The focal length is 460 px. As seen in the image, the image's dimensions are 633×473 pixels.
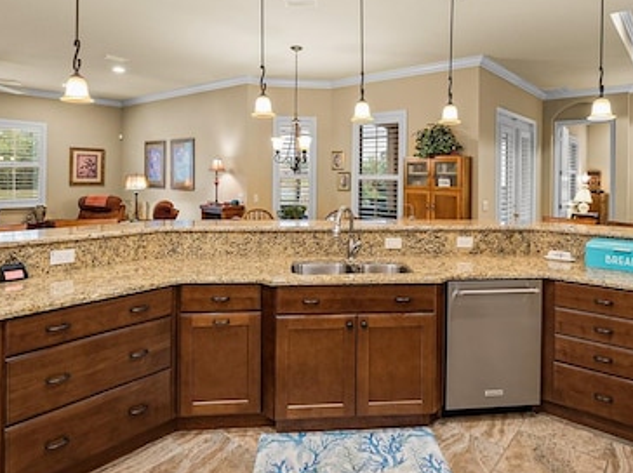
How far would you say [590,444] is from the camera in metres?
2.67

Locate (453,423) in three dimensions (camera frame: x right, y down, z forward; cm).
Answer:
(83, 110, 291)

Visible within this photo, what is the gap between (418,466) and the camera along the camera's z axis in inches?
98.7

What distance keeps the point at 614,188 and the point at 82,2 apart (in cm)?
772

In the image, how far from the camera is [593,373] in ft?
8.95

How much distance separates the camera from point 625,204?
7.07 metres

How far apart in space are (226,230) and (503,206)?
460 centimetres

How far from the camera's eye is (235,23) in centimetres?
448

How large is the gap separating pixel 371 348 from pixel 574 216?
3.40m

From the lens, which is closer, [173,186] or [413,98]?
[413,98]

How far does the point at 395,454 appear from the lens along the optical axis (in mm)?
2608

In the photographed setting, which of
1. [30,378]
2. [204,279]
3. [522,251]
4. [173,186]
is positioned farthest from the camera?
[173,186]

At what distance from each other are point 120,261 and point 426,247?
2.07 meters

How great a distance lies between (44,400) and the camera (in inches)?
89.7

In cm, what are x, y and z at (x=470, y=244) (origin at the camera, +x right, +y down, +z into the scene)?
(114, 4, 337)

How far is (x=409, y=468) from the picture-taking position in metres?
2.49

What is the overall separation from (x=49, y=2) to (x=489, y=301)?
14.4 feet

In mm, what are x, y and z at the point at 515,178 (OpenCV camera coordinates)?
(3016, -907, 6772)

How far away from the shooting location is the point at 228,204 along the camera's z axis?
740cm

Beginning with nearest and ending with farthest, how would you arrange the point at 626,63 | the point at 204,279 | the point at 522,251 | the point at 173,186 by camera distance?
the point at 204,279 < the point at 522,251 < the point at 626,63 < the point at 173,186

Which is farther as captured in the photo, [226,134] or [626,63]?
[226,134]

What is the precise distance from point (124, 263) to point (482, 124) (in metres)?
4.40

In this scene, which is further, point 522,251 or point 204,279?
point 522,251
